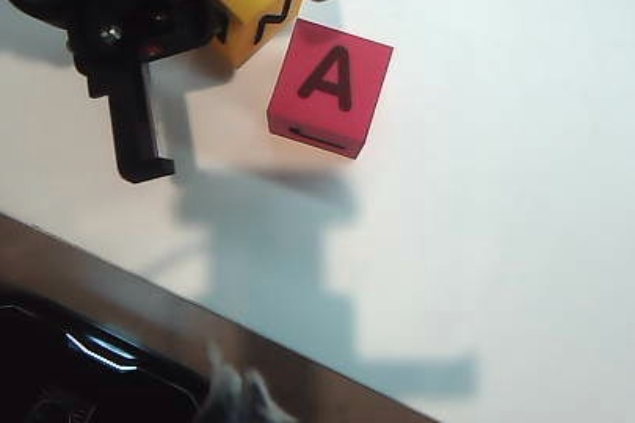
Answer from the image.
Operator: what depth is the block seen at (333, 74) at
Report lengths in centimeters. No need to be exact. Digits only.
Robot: 35
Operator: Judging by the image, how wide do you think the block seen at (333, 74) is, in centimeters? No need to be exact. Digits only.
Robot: 5
